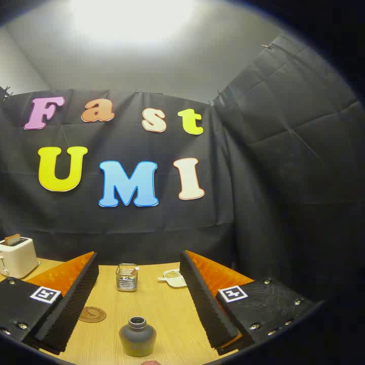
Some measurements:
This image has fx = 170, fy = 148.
**Question:** How much farther from the camera is the spot at pixel <65, 124> than the spot at pixel <219, 271>?
**Answer:** ~0.728 meters

**Question:** How much farther from the camera is the spot at pixel <108, 260> than the cup at <126, 277>?
**Answer:** ~0.272 meters

**Question:** Give me the depth of the spot at pixel <240, 272>.
**Answer:** ~0.747 meters

**Question:** Estimate depth: the spot at pixel <125, 152>.
**Answer:** ~0.904 meters

**Question:** So how far is the cup at <126, 277> from the spot at pixel <219, 271>?
**Answer:** ~0.505 meters

**Question:** At what distance from the camera does the spot at pixel <258, 181> appear?
**Answer:** ~0.809 meters

**Question:** does the camera sit more than 0.4 meters from the spot at pixel <54, 180>
Answer yes or no.
**Answer:** yes

**Question:** What distance separates the spot at pixel <125, 152> from the spot at pixel <258, 181>?
**Answer:** ~0.756 meters

